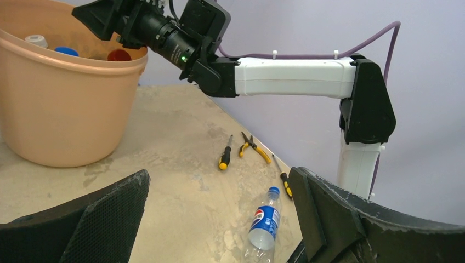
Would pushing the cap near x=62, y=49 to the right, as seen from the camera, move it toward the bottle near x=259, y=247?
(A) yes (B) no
A
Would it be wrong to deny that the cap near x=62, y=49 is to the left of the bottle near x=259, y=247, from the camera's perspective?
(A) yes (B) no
A
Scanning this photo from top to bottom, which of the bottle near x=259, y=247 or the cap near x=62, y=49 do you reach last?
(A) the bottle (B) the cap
A
